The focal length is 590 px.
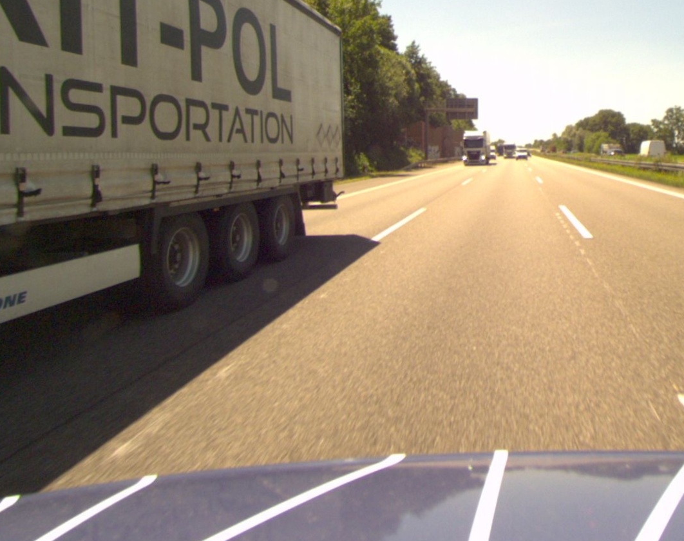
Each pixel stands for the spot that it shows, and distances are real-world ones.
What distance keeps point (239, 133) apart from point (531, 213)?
925 centimetres

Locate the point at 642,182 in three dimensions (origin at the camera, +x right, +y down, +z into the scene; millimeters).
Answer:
(13071, -3526, 23355)

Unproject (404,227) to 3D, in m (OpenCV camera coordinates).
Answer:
(1.42, -0.92, 13.16)

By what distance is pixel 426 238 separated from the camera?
37.0 ft

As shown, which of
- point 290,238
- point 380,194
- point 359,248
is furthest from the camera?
point 380,194

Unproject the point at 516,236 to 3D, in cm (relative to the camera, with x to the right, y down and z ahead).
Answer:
(324, -55, 1071)

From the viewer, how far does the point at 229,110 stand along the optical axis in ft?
23.5

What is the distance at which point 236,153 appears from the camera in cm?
737

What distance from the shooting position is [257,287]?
8.17m

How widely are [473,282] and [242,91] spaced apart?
3.67 m

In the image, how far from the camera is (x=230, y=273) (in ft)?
24.8

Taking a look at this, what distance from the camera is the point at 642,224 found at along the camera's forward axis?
11.3 metres

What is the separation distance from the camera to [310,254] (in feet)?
34.4

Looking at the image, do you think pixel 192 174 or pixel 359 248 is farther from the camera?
pixel 359 248

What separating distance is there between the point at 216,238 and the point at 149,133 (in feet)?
6.25

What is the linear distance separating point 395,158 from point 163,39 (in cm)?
5499

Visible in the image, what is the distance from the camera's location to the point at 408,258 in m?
9.36

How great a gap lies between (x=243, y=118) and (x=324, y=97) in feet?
10.9

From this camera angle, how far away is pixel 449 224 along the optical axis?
43.6 ft

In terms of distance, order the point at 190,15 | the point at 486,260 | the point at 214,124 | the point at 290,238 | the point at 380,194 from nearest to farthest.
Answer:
1. the point at 190,15
2. the point at 214,124
3. the point at 486,260
4. the point at 290,238
5. the point at 380,194

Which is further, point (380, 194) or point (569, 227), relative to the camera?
point (380, 194)

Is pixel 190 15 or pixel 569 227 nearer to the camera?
pixel 190 15

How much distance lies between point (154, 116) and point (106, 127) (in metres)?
0.62
